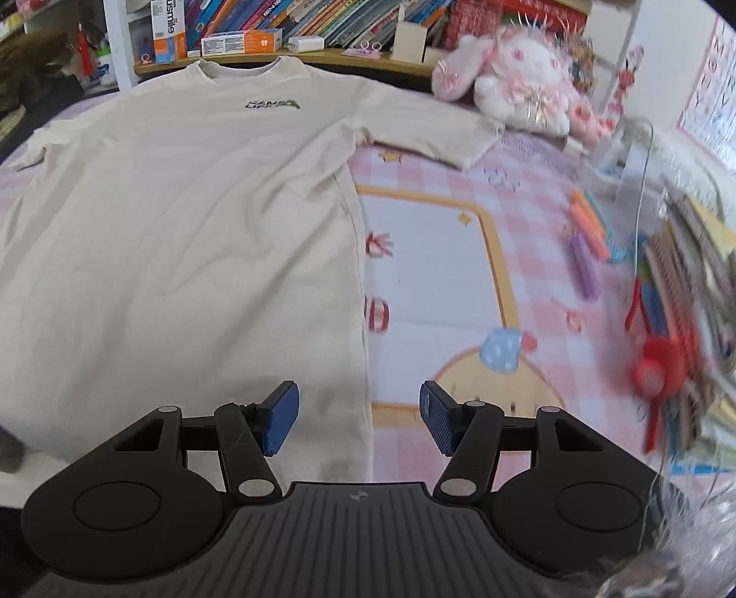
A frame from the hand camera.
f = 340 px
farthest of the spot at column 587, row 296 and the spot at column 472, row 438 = the spot at column 587, row 296
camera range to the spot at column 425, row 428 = 17.6 centimetres
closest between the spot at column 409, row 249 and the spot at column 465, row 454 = the spot at column 465, row 454
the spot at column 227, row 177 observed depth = 28.7 centimetres
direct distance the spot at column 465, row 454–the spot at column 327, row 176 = 27.4 centimetres
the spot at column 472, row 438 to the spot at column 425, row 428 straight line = 10.8 centimetres
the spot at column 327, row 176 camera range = 29.3 centimetres
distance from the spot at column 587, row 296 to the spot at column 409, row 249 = 15.9 centimetres
